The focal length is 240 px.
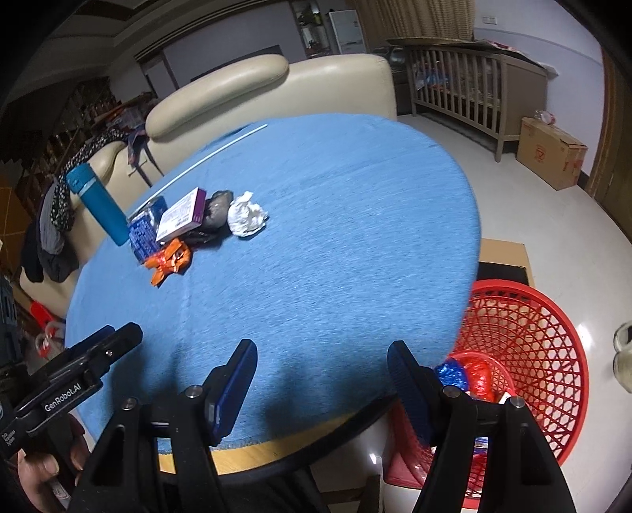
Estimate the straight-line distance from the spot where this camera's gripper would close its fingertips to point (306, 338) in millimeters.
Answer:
62

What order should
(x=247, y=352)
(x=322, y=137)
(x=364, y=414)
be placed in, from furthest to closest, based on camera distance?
(x=322, y=137), (x=364, y=414), (x=247, y=352)

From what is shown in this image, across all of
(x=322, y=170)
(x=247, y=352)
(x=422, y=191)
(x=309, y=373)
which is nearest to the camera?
(x=247, y=352)

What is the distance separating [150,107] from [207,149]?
3630mm

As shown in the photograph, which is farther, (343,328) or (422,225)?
(422,225)

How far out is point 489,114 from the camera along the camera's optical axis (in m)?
1.09

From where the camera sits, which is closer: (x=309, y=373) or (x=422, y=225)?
(x=309, y=373)

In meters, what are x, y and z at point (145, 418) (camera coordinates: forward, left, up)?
(0.059, 0.062, -0.051)

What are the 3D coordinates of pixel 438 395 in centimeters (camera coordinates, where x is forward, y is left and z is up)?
(7.2, -4.3, -4.2)

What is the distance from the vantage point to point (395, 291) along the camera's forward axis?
0.640 ft

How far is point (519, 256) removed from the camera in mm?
355

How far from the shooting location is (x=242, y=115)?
63.5 centimetres

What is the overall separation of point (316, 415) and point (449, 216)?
0.755 ft

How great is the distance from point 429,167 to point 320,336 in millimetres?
279

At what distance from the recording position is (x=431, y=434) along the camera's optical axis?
0.06 meters

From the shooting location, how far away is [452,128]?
1678 millimetres

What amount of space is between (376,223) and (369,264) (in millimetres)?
57

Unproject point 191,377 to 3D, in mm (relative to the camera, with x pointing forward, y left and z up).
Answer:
(188, 118, -91)

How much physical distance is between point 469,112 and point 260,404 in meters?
2.13

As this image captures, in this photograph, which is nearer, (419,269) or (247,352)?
(247,352)

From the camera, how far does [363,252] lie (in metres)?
0.23

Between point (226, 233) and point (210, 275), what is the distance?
0.231 feet

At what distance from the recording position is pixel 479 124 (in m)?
1.24

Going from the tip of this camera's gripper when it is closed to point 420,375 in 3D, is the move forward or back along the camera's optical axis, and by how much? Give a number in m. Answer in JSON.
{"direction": "back", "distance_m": 0.045}

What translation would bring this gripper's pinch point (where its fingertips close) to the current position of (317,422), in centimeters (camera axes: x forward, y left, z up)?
(1.7, 0.3, -6.3)

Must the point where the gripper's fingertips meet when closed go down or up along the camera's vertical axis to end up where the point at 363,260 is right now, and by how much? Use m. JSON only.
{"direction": "up", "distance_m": 0.053}

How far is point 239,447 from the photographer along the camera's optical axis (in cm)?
14.3
